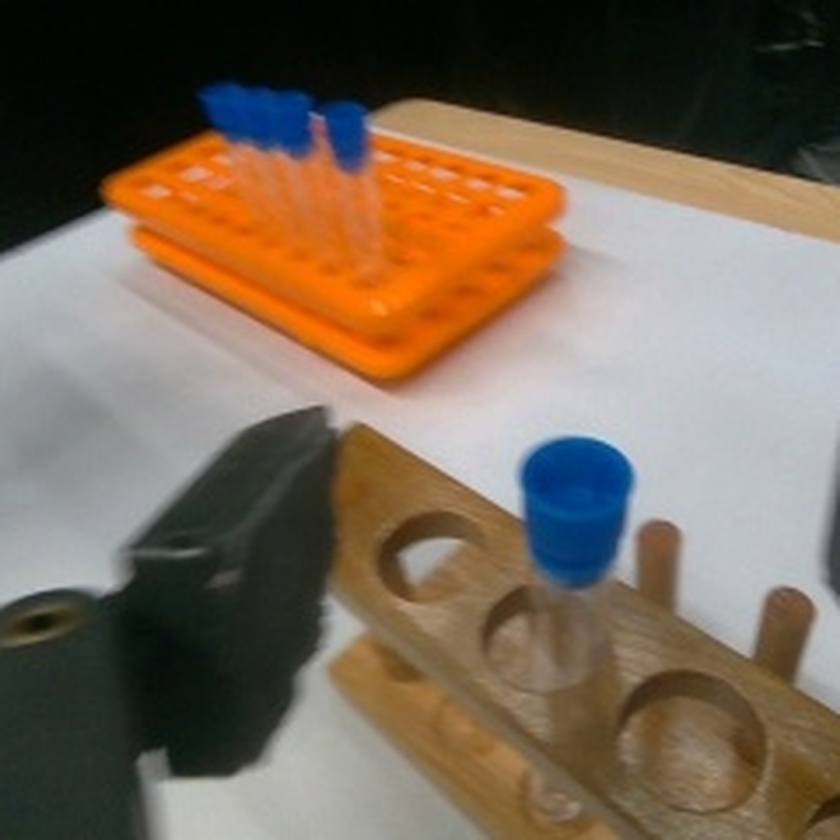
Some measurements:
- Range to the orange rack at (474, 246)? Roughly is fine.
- 13 inches
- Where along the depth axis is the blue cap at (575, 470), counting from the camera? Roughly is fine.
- 4 inches
